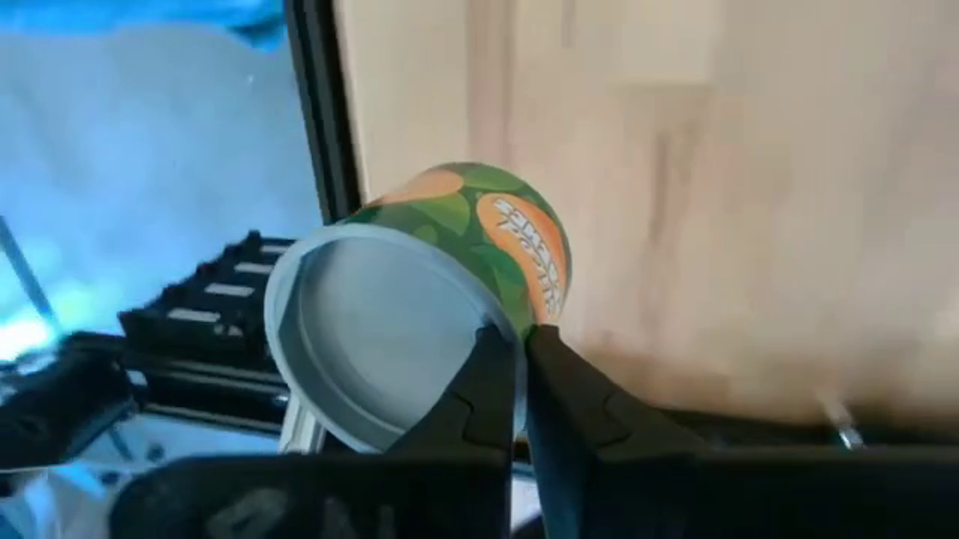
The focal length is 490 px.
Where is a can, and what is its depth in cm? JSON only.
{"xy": [444, 262], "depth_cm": 9.3}
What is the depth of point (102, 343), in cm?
42.5
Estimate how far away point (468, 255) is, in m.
0.095
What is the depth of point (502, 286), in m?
0.096
